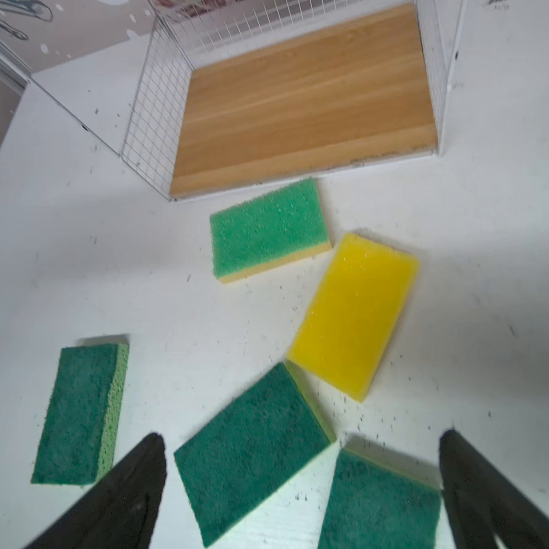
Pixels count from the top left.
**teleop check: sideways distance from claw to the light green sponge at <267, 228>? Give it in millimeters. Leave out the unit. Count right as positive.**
-30

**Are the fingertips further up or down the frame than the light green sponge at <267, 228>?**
down

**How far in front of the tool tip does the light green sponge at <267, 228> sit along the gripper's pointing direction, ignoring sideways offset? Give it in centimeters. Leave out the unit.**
22.3

